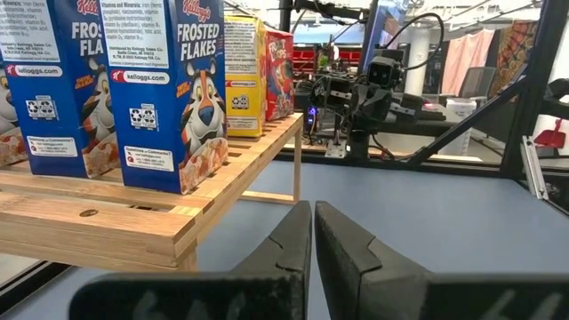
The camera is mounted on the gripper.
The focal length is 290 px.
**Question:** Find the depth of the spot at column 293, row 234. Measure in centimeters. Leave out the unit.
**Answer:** 7.6

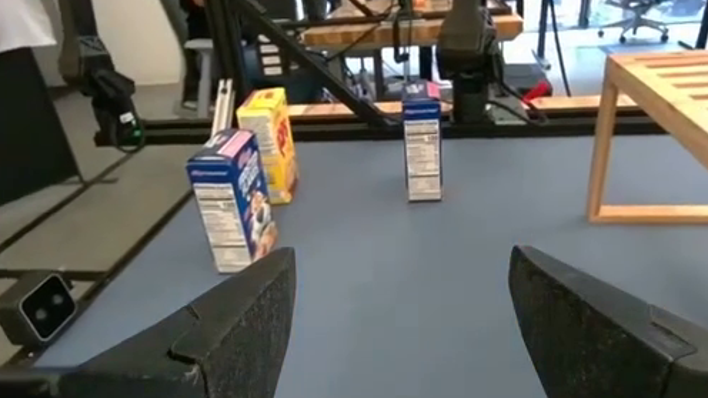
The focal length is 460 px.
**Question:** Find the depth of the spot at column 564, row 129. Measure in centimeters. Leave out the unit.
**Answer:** 66.8

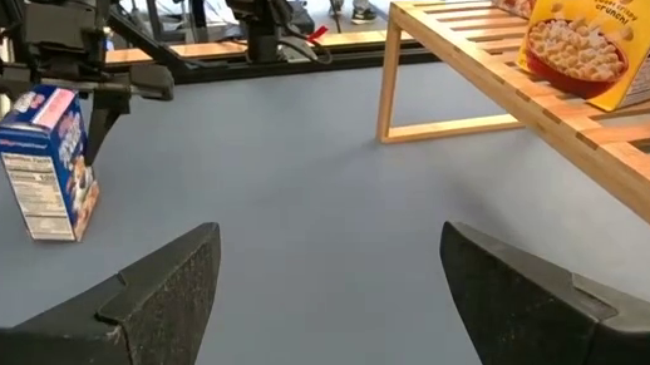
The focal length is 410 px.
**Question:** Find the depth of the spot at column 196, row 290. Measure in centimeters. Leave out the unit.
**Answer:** 8.6

